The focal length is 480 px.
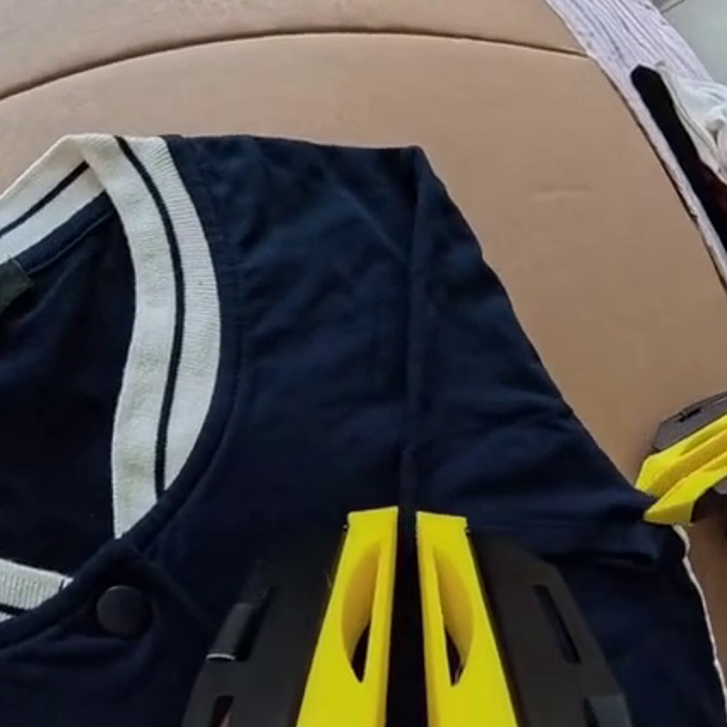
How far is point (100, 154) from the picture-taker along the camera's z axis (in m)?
0.237

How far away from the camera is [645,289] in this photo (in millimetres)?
476

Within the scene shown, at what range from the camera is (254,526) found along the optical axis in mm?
214

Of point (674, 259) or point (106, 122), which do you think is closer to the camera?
point (106, 122)

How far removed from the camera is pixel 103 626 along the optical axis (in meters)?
0.166

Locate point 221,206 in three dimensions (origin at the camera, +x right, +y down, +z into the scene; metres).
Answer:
(-0.077, -0.090, 0.263)

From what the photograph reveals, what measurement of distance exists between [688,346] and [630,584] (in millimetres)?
312

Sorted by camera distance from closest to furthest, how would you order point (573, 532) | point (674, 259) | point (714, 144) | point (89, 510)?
point (89, 510) < point (573, 532) < point (674, 259) < point (714, 144)

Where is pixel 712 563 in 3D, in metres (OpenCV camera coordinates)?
(0.393, 0.196, 0.413)

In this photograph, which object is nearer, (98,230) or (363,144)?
(98,230)

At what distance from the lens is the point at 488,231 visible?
0.379 m

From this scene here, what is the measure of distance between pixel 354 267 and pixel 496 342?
102mm

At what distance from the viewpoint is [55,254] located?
0.720ft

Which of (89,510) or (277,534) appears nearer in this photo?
(89,510)

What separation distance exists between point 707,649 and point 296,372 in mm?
490

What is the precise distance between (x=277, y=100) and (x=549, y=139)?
295 mm

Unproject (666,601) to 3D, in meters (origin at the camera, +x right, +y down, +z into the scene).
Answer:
(0.276, 0.197, 0.339)

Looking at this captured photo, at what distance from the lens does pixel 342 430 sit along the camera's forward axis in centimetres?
25.3

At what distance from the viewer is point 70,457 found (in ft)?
0.630

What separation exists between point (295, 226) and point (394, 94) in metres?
0.184

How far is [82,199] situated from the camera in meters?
0.236

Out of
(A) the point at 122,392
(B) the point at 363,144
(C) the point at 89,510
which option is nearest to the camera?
(C) the point at 89,510

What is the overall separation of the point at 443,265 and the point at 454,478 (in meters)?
0.134
